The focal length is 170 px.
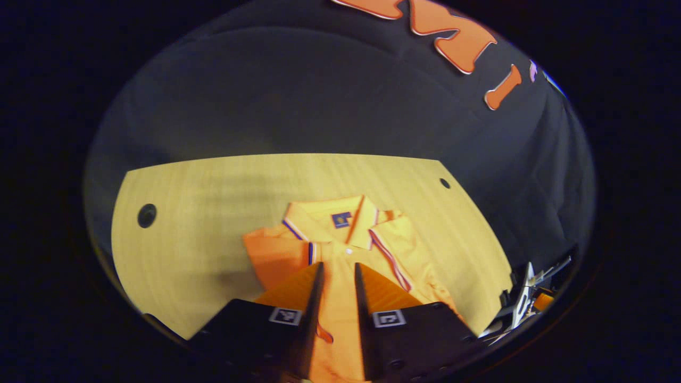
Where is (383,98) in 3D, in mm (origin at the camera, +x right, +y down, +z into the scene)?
(94, -237, 300)

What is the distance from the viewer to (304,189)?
0.336 metres

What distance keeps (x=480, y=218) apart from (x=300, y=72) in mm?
824

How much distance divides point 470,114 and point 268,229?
738 millimetres

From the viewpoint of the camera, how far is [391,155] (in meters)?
0.544

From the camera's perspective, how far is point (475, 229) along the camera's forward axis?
468mm

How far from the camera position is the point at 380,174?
457 mm

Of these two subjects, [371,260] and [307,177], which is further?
[307,177]

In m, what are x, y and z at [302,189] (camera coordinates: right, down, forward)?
(-0.074, -0.015, 0.334)

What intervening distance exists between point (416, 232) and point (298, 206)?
261 millimetres

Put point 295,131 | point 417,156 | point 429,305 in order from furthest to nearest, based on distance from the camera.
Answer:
point 417,156, point 295,131, point 429,305

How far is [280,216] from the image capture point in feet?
0.907

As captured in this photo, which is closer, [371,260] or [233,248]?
[233,248]

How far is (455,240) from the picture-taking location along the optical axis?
386 mm

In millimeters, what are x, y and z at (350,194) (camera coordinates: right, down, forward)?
(23, -3, 368)

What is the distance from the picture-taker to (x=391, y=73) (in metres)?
0.236

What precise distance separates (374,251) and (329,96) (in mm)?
332

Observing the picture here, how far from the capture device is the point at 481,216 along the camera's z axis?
553 mm

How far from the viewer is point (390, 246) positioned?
29.1 cm

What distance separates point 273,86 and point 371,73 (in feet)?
0.590

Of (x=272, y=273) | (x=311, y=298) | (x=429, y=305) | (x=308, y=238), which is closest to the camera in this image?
(x=429, y=305)

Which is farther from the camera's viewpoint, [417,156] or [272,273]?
[417,156]

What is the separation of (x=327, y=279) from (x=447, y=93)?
55.9cm
